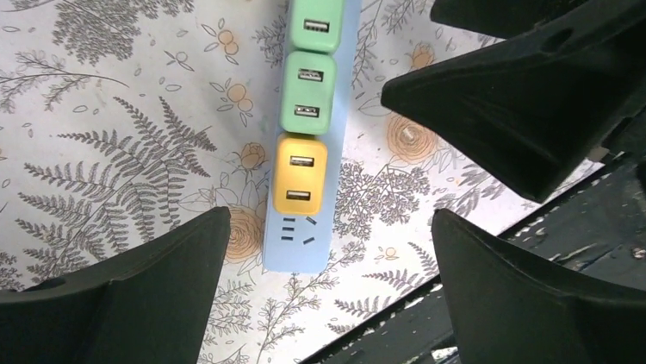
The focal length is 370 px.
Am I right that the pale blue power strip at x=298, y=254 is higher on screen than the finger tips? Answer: No.
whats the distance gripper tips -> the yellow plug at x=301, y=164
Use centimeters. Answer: 5.0 cm.
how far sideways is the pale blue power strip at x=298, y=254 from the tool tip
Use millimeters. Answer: Left by 23 mm.
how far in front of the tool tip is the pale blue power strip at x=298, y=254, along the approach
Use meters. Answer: 0.032 m.
